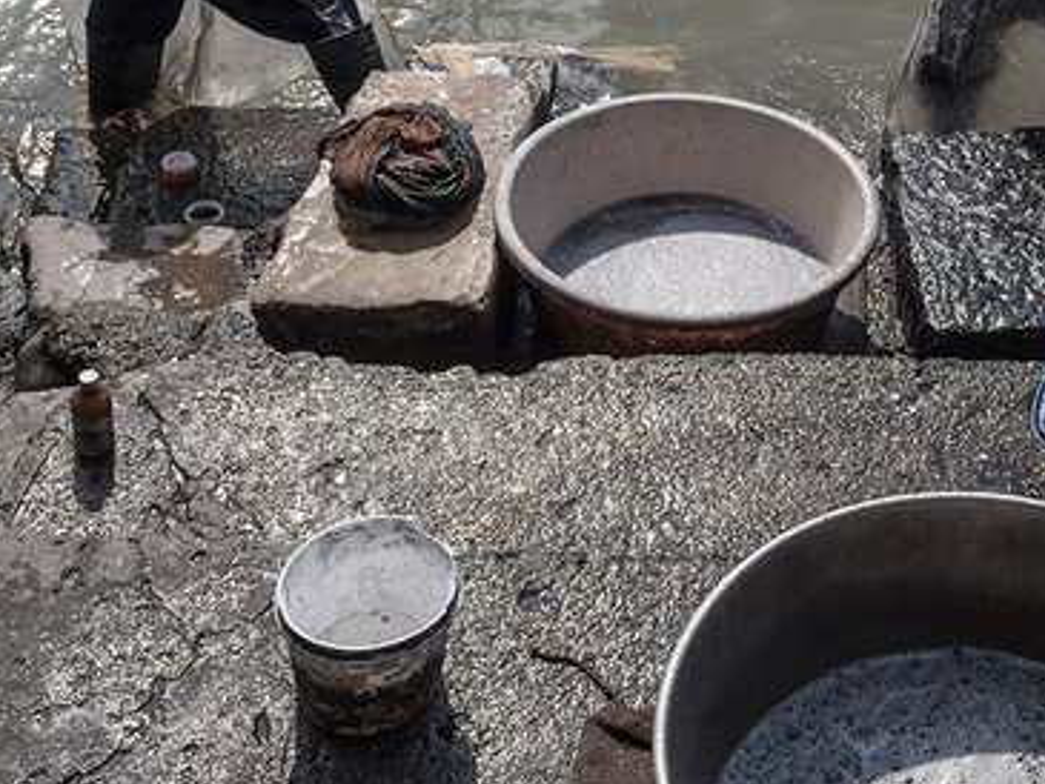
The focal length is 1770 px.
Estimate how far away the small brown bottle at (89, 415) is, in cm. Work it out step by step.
Edge pixels: (89, 368), (95, 463)
Actual size ≈ 21.7 cm
Size in pixels = √((95 − 89)² + (463 − 368)²) = 95 px
Distance = focal length × actual size ÷ size in pixels = 1770 × 21.7 ÷ 95 = 404.3 cm
